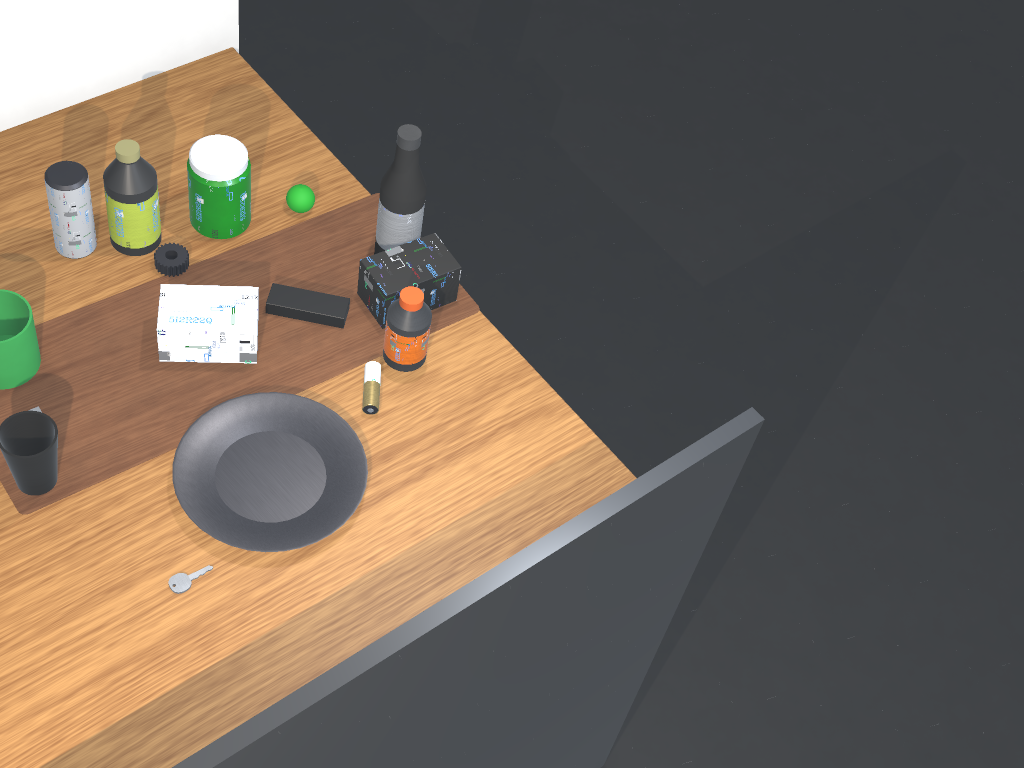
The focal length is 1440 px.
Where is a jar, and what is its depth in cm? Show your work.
Location: (219, 187)
Edges: (219, 135), (219, 238)
Span in the image = 238 - 135 = 103 px
Actual span ~ 13.8 cm
Distance = focal length * actual span / span in the image = 1440 * 13.8 / 103 = 192.9 cm
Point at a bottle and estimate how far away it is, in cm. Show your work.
Location: (407, 331)
Edges: (386, 326), (429, 331)
Span in the image = sqrt((429 - 386)**2 + (331 - 326)**2) = 43 px
Actual span ~ 5.4 cm
Distance = focal length * actual span / span in the image = 1440 * 5.4 / 43 = 180.8 cm
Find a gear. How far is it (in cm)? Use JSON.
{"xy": [171, 259], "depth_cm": 192.5}
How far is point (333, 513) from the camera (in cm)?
170.3
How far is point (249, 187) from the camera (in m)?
1.921
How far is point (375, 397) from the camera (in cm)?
180.8
